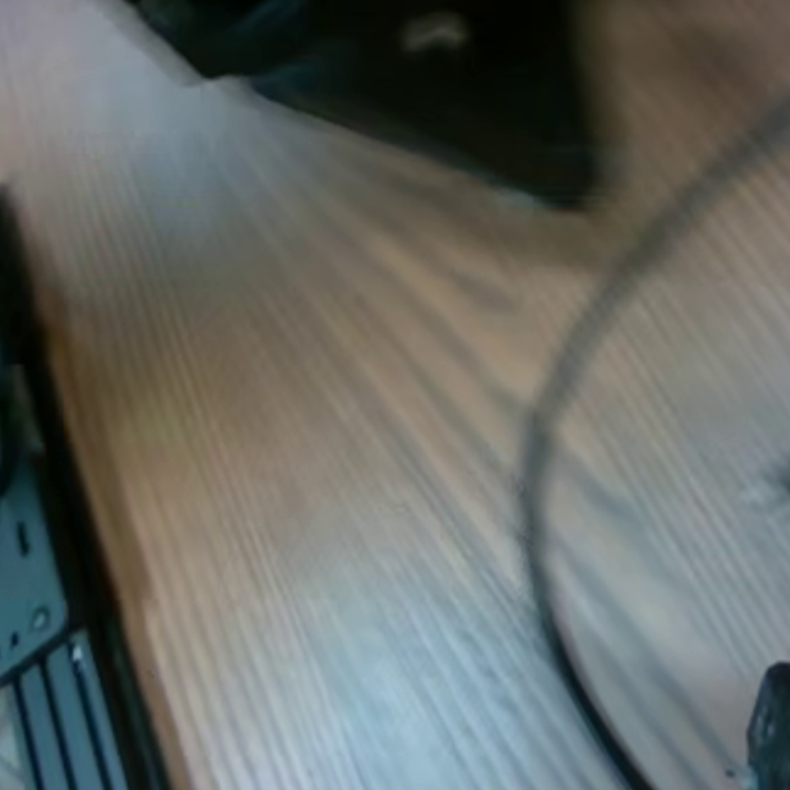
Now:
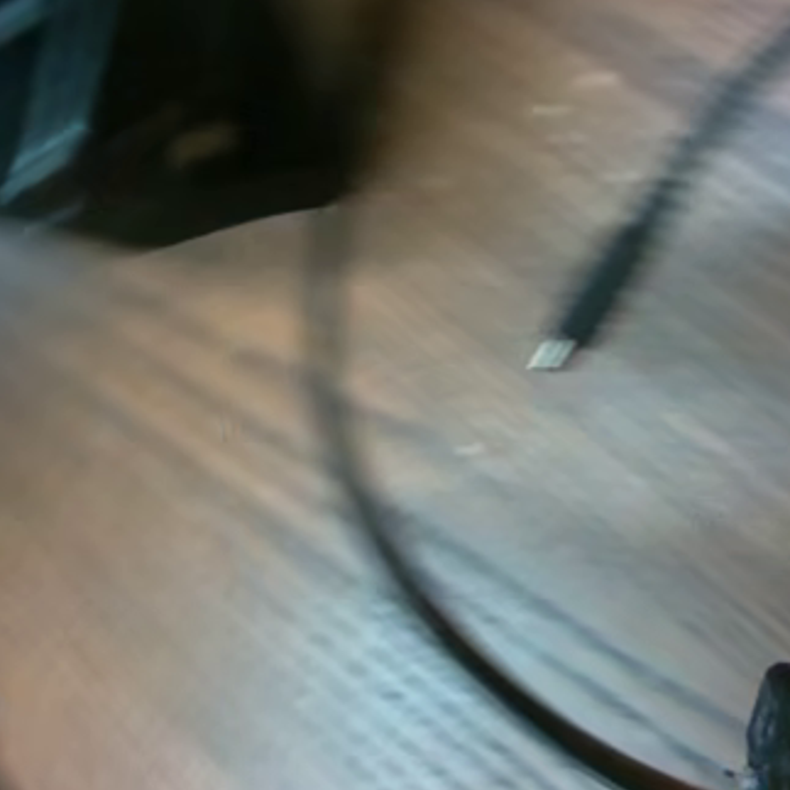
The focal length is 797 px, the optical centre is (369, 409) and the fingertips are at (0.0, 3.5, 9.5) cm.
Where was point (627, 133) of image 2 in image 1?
out of view
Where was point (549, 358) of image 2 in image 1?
[758, 496]
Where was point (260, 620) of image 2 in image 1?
[418, 603]
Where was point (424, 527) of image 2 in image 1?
[589, 578]
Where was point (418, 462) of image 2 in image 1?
[605, 527]
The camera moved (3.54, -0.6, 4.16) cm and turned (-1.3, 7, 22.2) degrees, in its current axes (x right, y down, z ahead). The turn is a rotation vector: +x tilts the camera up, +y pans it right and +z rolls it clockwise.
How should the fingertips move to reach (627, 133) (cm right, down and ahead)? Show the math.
Same point in image 1: out of view, so can't triangulate
Estimated depth: about 15.6 cm
Right of the camera = (x - centre x) * depth / focal length = (627 - 369) * 15.6 / 797 = 5.0 cm
Down from the camera = (y - centre y) * depth / focal length = (133 - 409) * 15.6 / 797 = -5.4 cm
Offset = (right, down, depth) - fingertips = (5.0, -5.4, 15.6) - (0.0, 3.5, 9.5) = (5.0, -8.9, 6.1) cm
Would the fingertips close on that exact spot? no
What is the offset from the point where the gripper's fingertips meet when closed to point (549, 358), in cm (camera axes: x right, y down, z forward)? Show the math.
Same point in image 1: (758, 496)
Lens distortion: small
Corrected for the turn = (758, 496) rotated by (1.3, -7, -22.2) degrees = (646, 347)
Shift in x = 646 - 549 = 97 px
Pixels from centre = 646 - 369 = 277 px
Depth = (focal length * move right - pixels from centre * move ahead) / shift = (797 * 3.54 - 277 * 4.16) / 97 = (2821.38 - 1152.32) / 97 = 1669.06 / 97 = 17.2 cm
Right of the camera = (x - centre x) * depth / focal length = (549 - 369) * 17.2 / 797 = 3.9 cm
Down from the camera = (y - centre y) * depth / focal length = (358 - 409) * 17.2 / 797 = -1.1 cm
Offset = (right, down, depth) - fingertips = (3.9, -1.1, 17.2) - (0.0, 3.5, 9.5) = (3.9, -4.6, 7.7) cm
Would the fingertips close on that exact spot? no
